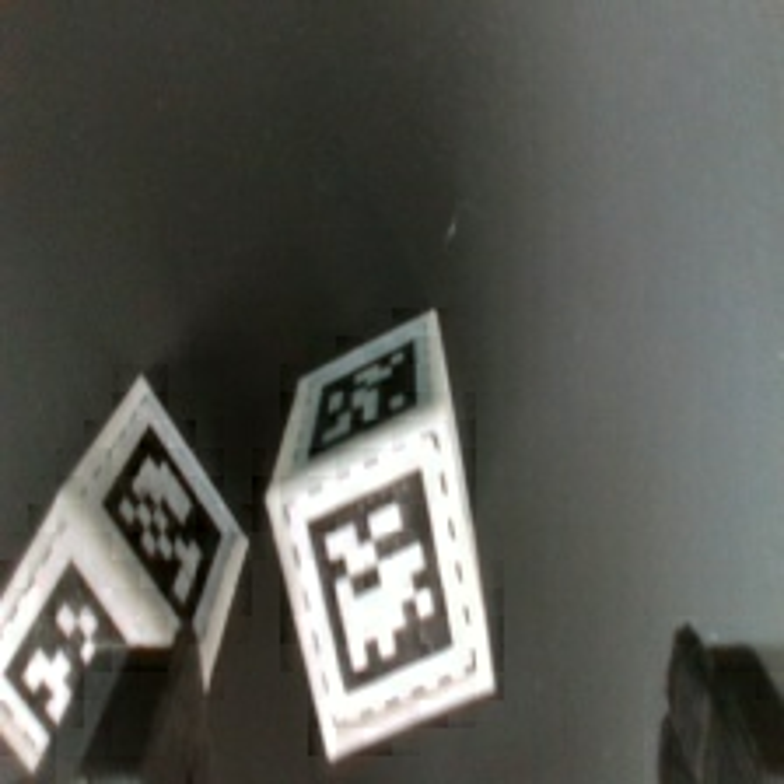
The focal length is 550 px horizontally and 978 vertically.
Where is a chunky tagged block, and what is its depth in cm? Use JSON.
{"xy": [369, 502], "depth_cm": 9.1}
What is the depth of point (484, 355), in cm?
11.8
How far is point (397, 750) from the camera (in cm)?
13.8
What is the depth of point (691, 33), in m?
0.105
